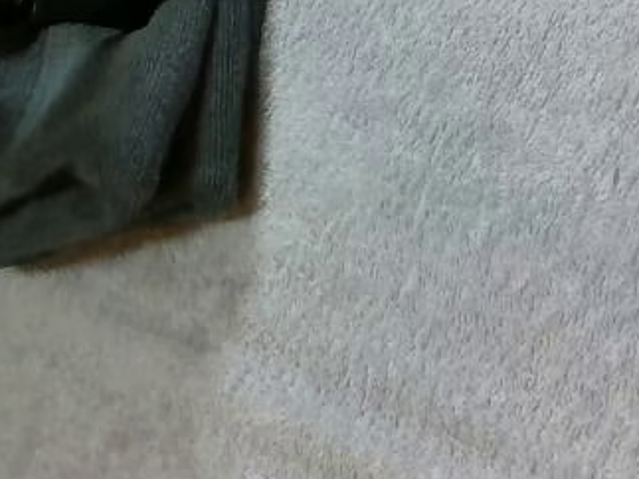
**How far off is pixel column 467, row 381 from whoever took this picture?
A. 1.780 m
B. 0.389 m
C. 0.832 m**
B

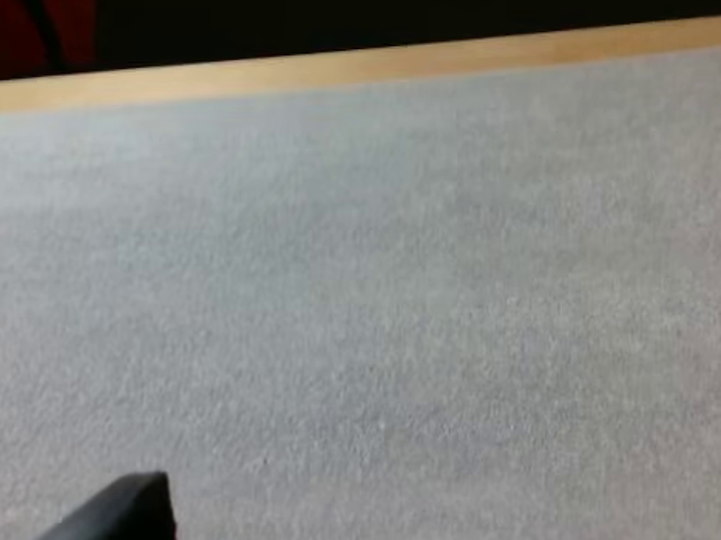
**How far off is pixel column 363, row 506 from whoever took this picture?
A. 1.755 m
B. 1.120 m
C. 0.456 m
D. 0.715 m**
C

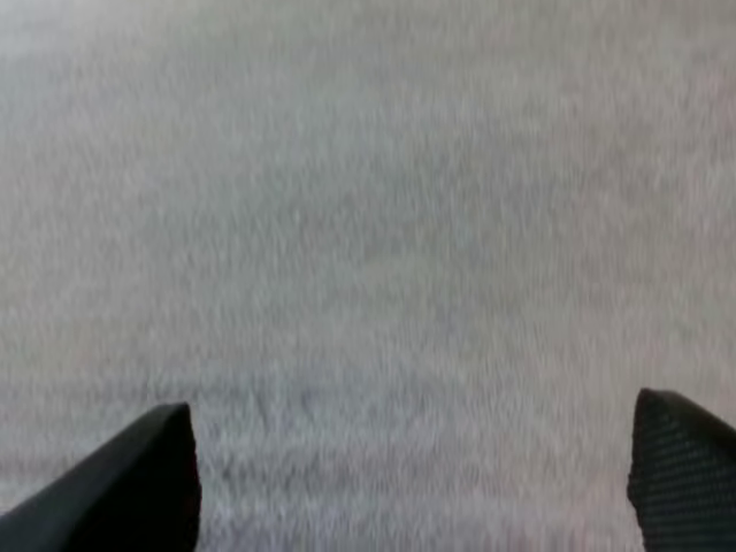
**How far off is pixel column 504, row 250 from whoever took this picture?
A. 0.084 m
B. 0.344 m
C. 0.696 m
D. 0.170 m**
B

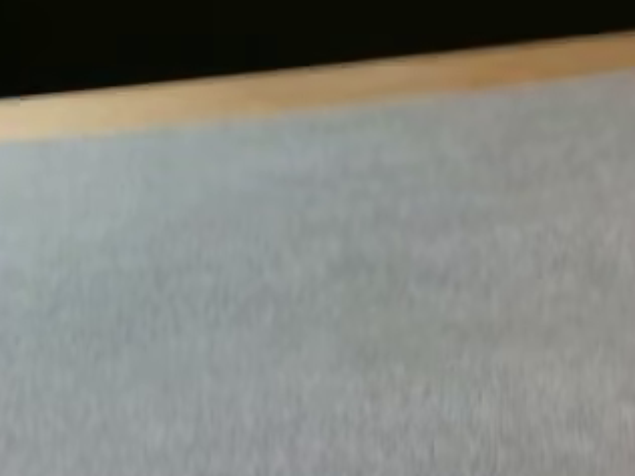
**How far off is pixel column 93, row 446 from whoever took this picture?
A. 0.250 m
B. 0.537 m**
B

